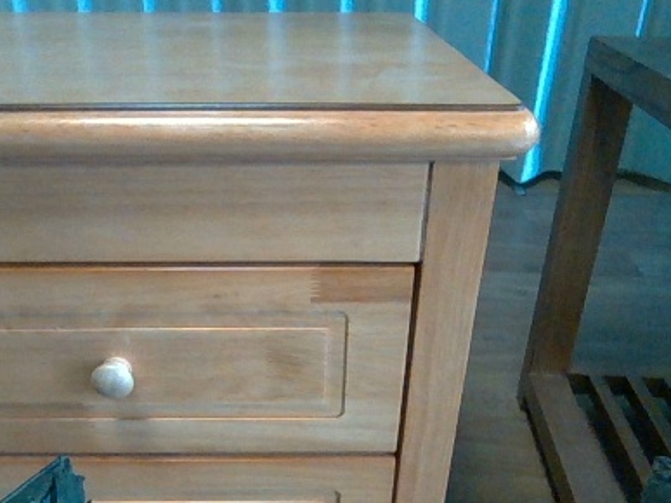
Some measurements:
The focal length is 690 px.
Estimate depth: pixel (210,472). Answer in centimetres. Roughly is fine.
Roughly 47 cm.

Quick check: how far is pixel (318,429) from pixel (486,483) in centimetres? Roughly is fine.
Just about 42 cm.

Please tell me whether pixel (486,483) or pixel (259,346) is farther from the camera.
That's pixel (486,483).

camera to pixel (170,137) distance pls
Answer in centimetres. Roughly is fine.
Roughly 35 cm.

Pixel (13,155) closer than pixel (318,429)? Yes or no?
yes

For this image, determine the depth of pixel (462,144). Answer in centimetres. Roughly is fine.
It's about 37 cm away.

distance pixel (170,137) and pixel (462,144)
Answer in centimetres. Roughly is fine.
It's about 15 cm.

